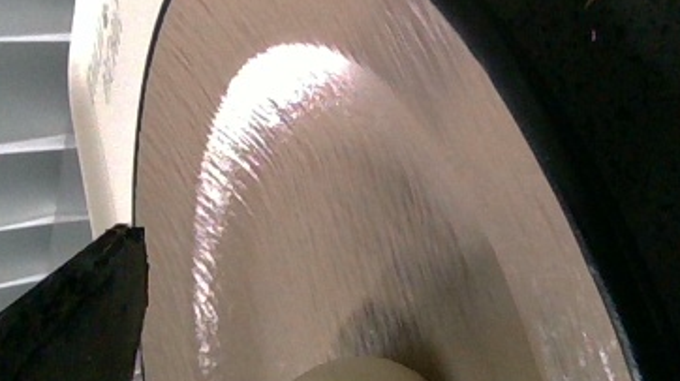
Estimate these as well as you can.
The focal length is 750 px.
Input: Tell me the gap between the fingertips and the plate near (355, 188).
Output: 6.8 centimeters, roughly.
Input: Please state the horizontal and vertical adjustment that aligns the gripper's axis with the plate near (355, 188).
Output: Move 1.1 centimeters left and 3.5 centimeters down.
